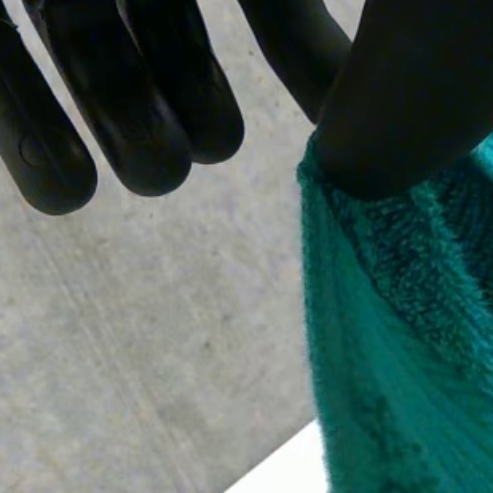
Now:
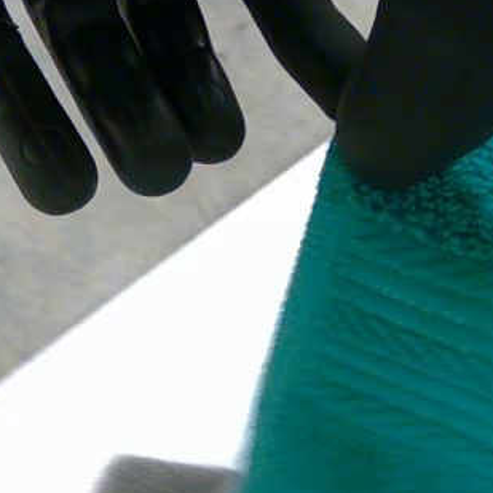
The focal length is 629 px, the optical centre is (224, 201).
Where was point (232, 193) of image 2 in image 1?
[216, 479]
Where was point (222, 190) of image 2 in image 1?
[207, 476]
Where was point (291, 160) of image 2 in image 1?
[276, 442]
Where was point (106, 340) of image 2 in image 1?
out of view
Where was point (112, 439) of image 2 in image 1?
out of view
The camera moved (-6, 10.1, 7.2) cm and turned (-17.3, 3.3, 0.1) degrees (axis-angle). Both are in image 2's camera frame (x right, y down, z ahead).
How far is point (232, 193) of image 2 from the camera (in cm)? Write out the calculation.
Match in image 1: (216, 479)
Lens distortion: small
Corrected for the turn = (216, 479) rotated by (17.3, -3.3, -0.1) degrees = (182, 274)
Parallax in y = 274 - 193 = 81 px
Pixels from centre = 274 - 201 = 73 px
Depth = (focal length * move down - pixels from centre * move ahead) / parallax = (629 * 10.1 - 73 * 7.2) / 81 = (6352.9 - 525.6) / 81 = 5827.3 / 81 = 71.9 cm
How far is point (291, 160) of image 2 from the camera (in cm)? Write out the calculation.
Match in image 1: (276, 442)
Lens distortion: small
Corrected for the turn = (276, 442) rotated by (17.3, -3.3, -0.1) degrees = (237, 241)
Parallax in y = 241 - 160 = 81 px
Pixels from centre = 241 - 201 = 40 px
Depth = (focal length * move down - pixels from centre * move ahead) / parallax = (629 * 10.1 - 40 * 7.2) / 81 = (6352.9 - 288) / 81 = 6064.9 / 81 = 74.9 cm
